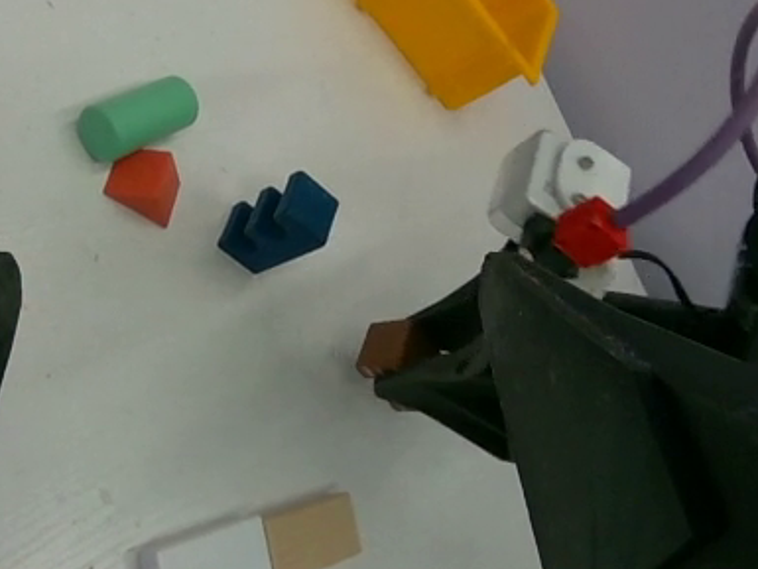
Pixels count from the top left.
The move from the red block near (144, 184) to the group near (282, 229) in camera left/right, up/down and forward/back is 69 mm to the right, 23 mm down and 11 mm forward.
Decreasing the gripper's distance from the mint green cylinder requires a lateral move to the left.
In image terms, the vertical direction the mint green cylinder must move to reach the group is down.
